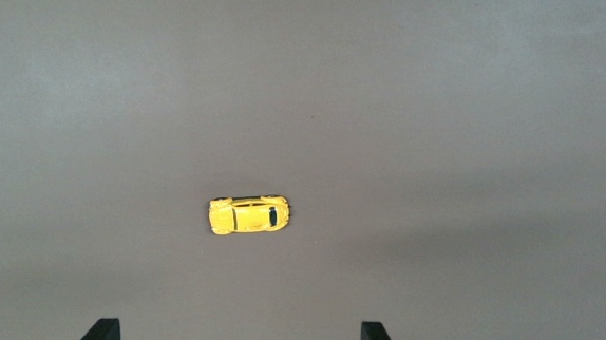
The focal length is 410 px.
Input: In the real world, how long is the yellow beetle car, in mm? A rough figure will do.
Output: 103 millimeters
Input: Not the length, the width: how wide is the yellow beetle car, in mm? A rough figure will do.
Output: 45 millimeters
